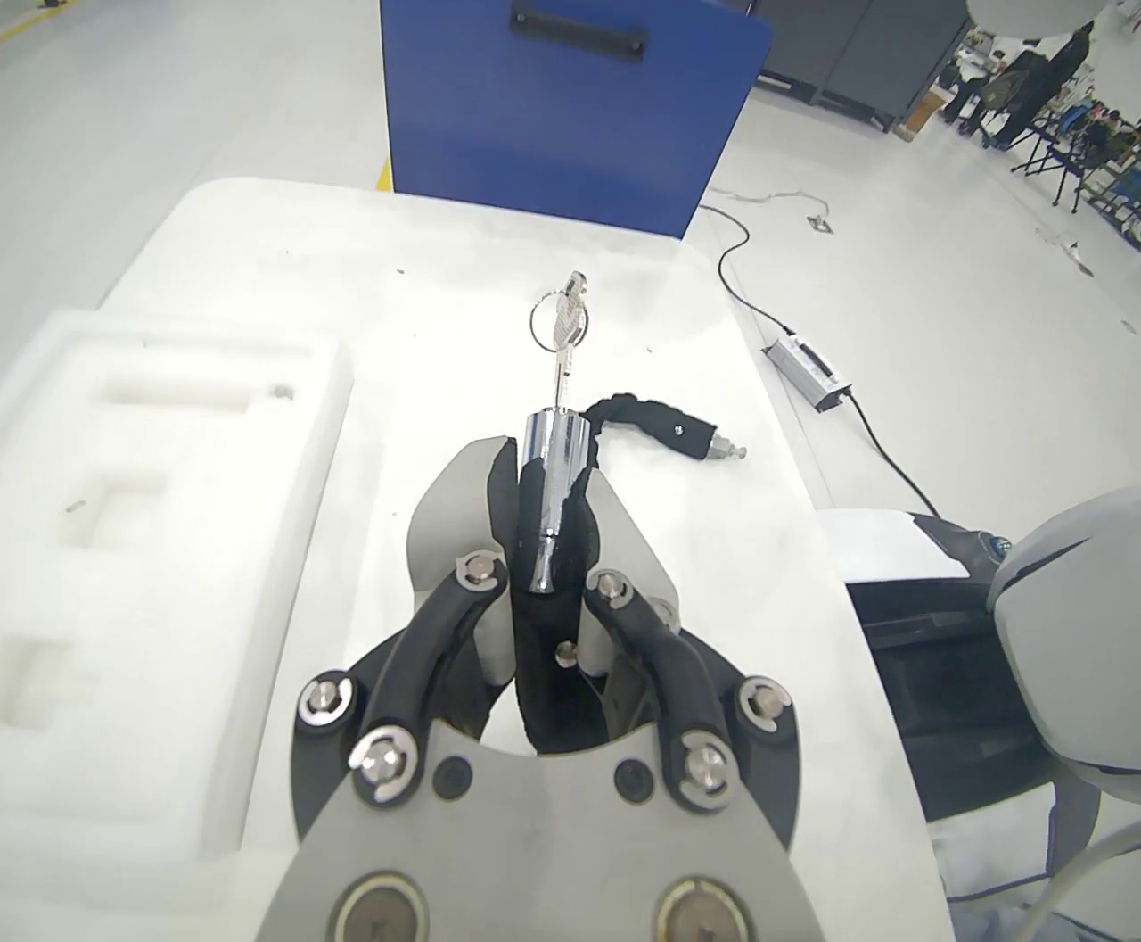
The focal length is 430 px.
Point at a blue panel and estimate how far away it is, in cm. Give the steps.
Pixel: (571, 109)
Edges: (388, 119), (736, 119)
Span in pixels = 736 − 388 = 348 px
Real span ≈ 40.9 cm
Distance from the camera = focal length × real span ÷ span in pixels = 430 × 40.9 ÷ 348 = 50.5 cm
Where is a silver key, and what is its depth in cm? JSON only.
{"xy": [565, 344], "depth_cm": 13.6}
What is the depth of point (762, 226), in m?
1.951
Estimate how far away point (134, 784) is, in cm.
15.9
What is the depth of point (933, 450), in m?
1.414
